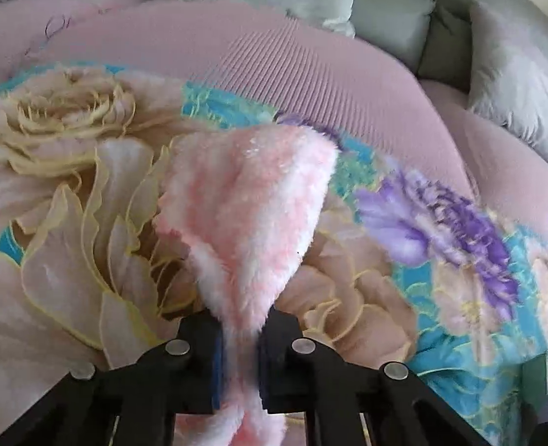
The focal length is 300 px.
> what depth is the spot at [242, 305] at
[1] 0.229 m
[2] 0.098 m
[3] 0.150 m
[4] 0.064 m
2
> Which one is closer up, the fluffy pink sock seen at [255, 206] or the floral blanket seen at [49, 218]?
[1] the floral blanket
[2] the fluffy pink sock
2
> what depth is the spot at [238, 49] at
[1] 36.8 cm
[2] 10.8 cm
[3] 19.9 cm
1
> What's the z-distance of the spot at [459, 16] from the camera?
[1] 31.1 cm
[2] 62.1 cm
2
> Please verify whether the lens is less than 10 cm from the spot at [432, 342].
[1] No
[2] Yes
1
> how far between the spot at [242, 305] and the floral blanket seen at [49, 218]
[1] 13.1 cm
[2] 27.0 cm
1
